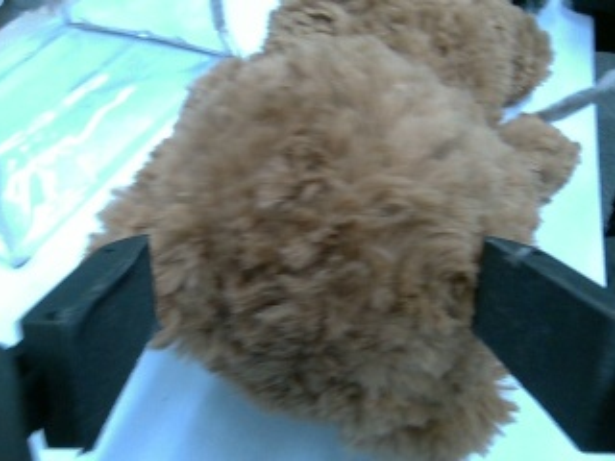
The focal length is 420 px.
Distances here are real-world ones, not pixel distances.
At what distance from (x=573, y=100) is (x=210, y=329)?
0.237 m

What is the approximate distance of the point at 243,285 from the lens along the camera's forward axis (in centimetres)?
10.6

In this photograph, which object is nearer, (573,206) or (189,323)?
(189,323)

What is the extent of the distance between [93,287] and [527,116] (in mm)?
220

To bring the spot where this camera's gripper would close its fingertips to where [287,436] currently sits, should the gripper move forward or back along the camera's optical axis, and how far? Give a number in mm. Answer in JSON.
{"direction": "forward", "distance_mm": 64}

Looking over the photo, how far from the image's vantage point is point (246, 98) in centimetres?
9.9

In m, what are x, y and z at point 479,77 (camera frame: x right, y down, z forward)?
(0.082, -0.073, 0.205)

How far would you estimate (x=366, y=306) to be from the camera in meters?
0.103

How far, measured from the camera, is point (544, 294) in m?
0.076

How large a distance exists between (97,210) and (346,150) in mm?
221

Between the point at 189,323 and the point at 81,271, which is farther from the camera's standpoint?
the point at 189,323

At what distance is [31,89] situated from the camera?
1.121ft

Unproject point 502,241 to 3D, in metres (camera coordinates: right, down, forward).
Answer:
(0.041, 0.002, 0.092)

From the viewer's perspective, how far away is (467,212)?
102mm

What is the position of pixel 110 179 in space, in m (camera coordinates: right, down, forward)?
(-0.135, -0.035, 0.276)

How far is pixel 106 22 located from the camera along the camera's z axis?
39.5 cm

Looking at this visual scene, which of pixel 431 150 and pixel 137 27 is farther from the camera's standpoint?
pixel 137 27

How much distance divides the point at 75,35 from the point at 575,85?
0.442 meters

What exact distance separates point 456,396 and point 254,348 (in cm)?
5.9

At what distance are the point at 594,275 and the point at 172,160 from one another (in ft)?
0.724

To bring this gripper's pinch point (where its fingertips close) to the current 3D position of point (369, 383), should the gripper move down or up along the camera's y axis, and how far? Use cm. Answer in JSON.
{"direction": "down", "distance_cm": 3.3}

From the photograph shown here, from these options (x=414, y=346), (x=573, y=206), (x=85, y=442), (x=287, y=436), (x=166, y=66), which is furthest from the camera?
(x=166, y=66)

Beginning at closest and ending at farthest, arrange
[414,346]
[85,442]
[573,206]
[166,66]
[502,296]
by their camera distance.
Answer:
[85,442], [502,296], [414,346], [573,206], [166,66]

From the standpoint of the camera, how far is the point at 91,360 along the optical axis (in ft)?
0.212

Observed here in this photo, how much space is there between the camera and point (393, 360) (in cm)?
10.9

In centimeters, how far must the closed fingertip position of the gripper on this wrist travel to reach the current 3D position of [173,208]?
4.1

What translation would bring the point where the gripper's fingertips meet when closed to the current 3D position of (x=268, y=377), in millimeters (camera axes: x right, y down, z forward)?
(-12, 34, 4)
